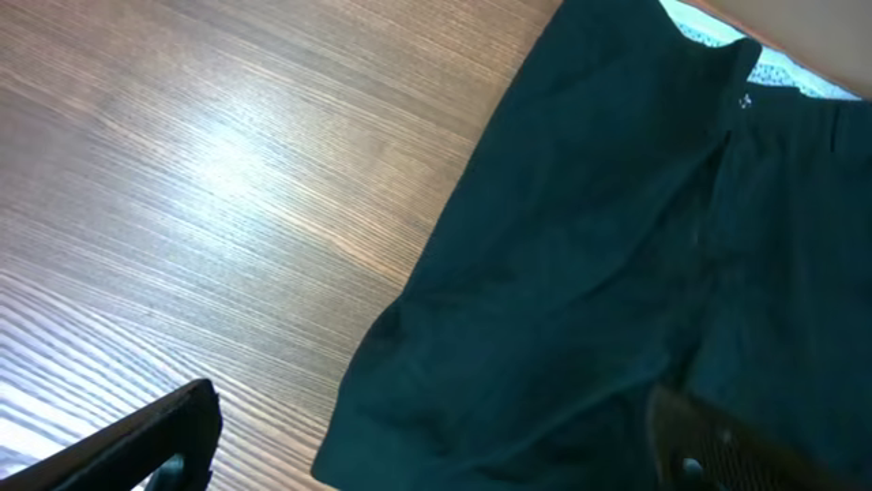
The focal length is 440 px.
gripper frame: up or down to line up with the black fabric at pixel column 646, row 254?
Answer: down
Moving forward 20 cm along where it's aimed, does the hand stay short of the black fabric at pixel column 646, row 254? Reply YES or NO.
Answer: YES
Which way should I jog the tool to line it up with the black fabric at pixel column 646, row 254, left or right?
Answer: right
